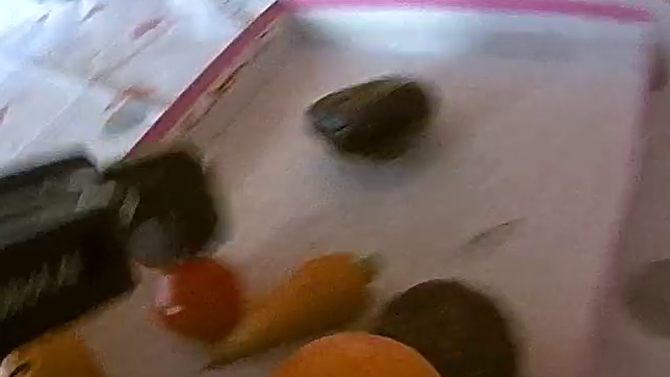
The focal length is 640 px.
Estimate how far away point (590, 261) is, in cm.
19.0
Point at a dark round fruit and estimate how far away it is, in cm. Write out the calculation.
Position in the image: (453, 337)
Edge pixels: (401, 292), (519, 376)
Apparent span = √((519 − 401)² + (376 − 292)²) = 145 px
True span ≈ 3.9 cm
Depth = focal length × true span / apparent span = 640 × 3.9 / 145 = 17.2 cm
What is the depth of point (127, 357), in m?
0.211
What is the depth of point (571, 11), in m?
0.240
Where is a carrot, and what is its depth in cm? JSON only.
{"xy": [297, 306], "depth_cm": 19.0}
